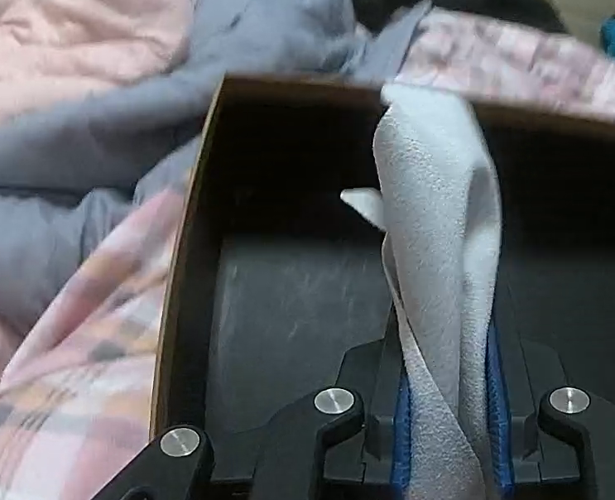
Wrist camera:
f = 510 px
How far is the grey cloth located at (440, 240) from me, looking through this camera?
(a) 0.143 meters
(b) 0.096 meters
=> (b)
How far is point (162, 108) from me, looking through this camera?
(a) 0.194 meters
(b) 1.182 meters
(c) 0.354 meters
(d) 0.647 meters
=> (c)
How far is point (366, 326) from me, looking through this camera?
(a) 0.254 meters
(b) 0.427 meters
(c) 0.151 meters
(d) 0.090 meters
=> (a)
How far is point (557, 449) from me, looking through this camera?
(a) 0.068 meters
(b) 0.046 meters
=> (a)
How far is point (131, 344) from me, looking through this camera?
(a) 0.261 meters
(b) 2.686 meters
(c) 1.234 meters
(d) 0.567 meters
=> (a)
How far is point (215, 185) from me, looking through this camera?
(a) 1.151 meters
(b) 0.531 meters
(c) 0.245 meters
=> (c)
